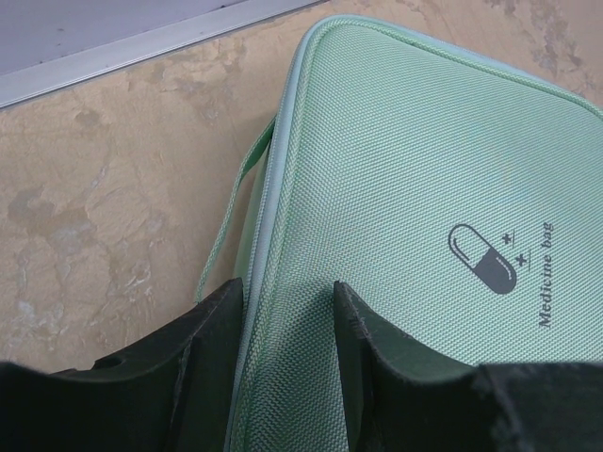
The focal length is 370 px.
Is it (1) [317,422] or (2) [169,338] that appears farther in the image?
(1) [317,422]

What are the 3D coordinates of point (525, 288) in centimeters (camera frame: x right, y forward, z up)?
(10.0, 16.7, -2.7)

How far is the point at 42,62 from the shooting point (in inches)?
9.13

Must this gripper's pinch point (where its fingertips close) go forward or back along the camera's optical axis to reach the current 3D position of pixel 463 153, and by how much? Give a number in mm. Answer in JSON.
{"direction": "forward", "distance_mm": 29}

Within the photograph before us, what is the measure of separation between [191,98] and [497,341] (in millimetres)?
235

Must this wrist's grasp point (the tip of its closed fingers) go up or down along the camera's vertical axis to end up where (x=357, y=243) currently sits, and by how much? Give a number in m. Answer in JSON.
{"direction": "up", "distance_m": 0.018}

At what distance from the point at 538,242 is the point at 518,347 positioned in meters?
0.051

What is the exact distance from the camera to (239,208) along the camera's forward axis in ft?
0.794

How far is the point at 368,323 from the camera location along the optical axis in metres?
0.098

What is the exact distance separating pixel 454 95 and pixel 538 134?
5.1 centimetres

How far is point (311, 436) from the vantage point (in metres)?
0.131

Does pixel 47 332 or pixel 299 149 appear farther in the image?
pixel 47 332

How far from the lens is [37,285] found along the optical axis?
19.6 centimetres

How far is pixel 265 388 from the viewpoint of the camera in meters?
0.131

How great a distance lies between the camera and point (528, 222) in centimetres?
17.5

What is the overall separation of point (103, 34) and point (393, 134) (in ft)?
0.703

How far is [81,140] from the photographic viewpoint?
0.224m

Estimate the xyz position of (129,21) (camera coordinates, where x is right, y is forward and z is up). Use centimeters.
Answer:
(-12.5, 25.4, 14.5)

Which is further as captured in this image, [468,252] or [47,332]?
[47,332]

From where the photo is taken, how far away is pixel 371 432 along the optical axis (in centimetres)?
6.7

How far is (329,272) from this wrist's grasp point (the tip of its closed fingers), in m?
0.018

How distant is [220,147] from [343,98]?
0.360 ft

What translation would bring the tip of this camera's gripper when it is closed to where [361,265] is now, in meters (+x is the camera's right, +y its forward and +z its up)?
(0.030, 0.005, 0.009)

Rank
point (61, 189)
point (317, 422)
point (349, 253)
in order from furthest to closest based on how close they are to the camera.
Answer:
point (61, 189), point (349, 253), point (317, 422)

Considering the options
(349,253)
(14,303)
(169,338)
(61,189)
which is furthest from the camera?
(61,189)

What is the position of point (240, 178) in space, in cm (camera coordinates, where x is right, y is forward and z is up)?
(-4.4, 24.3, 3.3)

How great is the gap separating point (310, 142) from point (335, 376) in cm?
9.6
